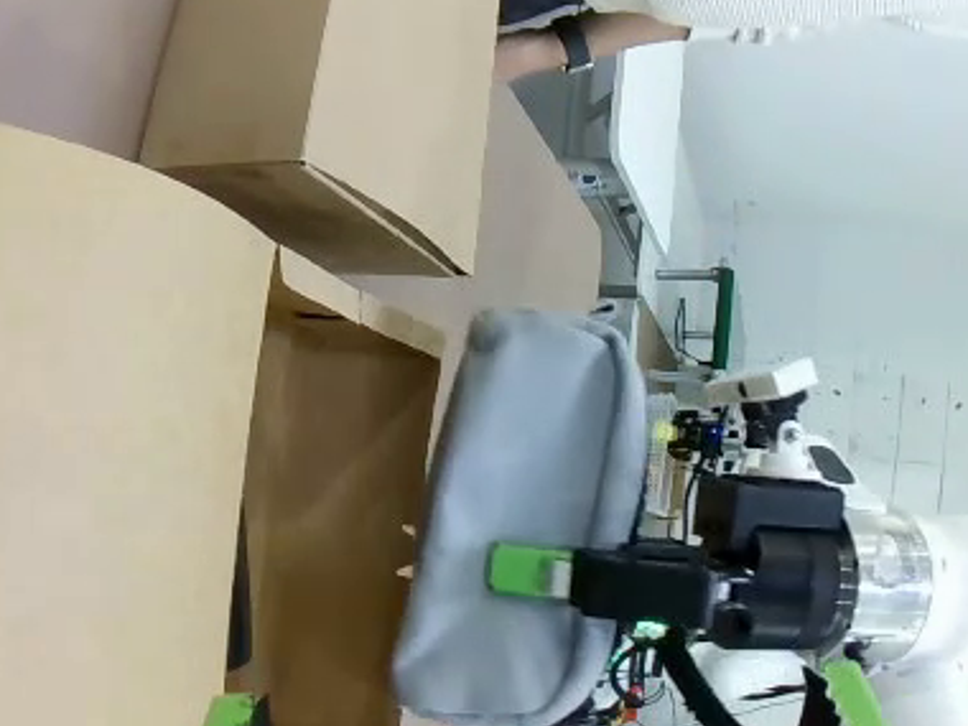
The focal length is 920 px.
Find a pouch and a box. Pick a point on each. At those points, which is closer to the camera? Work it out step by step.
Pouch: pixel (520, 482), depth ≈ 42.2 cm
Box: pixel (329, 582), depth ≈ 52.5 cm
Comparison: 42.2 < 52.5
Closer to the camera: pouch
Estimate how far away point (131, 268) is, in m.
0.258
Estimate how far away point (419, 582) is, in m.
0.424
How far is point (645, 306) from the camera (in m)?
2.014
